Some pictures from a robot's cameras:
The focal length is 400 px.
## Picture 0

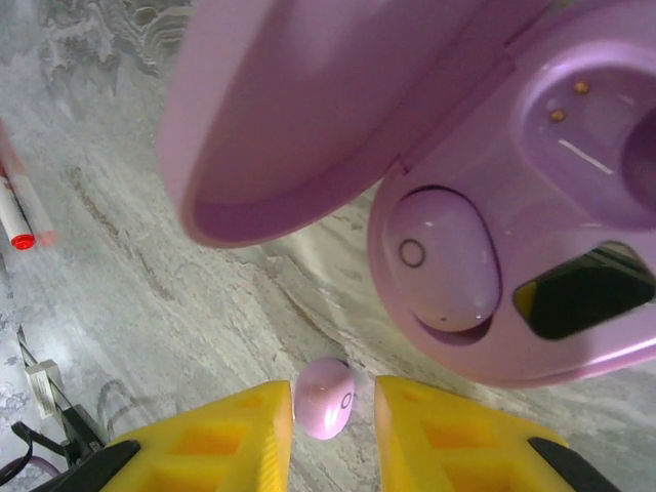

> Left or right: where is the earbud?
Right.
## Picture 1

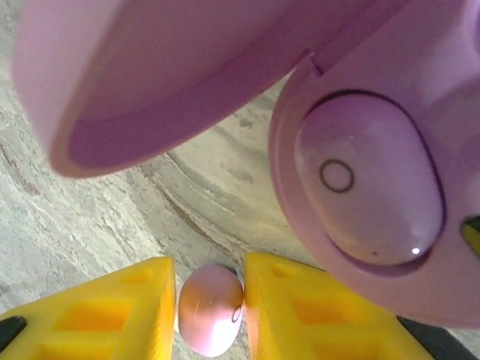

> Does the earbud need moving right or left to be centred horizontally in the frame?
Left.
